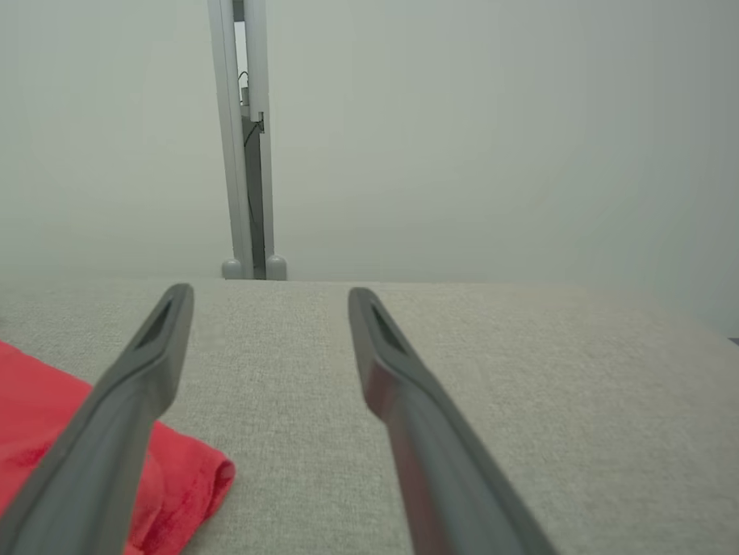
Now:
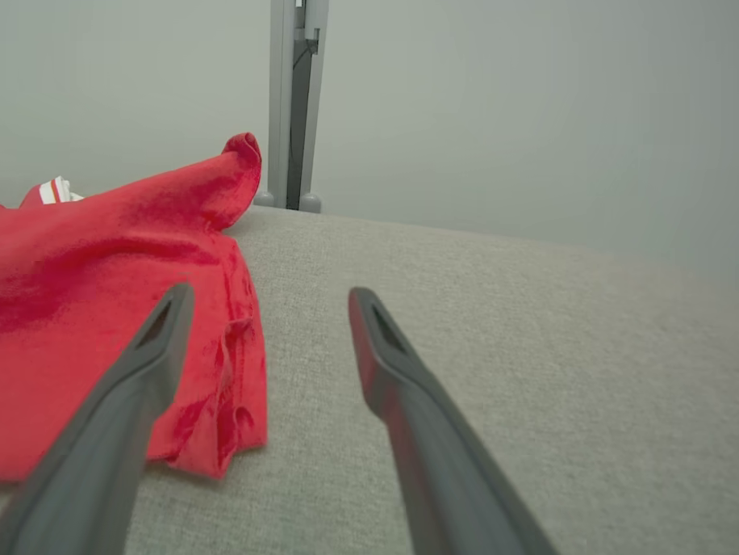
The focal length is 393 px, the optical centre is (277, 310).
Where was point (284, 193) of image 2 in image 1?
[250, 258]
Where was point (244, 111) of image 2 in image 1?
[203, 190]
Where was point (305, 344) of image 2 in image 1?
[271, 415]
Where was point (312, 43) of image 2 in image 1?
[258, 123]
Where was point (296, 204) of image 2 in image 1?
[263, 267]
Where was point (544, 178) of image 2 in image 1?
[483, 218]
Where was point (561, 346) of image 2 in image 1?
[499, 386]
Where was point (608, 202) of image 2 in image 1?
[544, 232]
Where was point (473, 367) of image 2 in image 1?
hidden
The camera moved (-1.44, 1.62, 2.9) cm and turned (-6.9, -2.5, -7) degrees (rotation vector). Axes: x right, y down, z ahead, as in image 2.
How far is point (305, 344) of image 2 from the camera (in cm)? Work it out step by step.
Match in image 1: (271, 415)
Lens distortion: small
Corrected for the turn = (271, 415) rotated by (6.9, 2.5, 7) degrees = (278, 365)
Parallax in x = 278 - 305 = -27 px
Pixels from centre = 278 - 277 = 1 px
Depth = (focal length × move right - pixels from centre × move ahead) / parallax = (393 × (-1.44) - 1 × 2.9) / (-27) = (-565.92 - 2.9) / (-27) = -568.82 / (-27) = 21.1 cm
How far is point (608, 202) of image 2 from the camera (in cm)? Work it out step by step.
Match in image 1: (544, 232)
Lens distortion: too large to triangulate
Depth by eye ≈ 60.7 cm
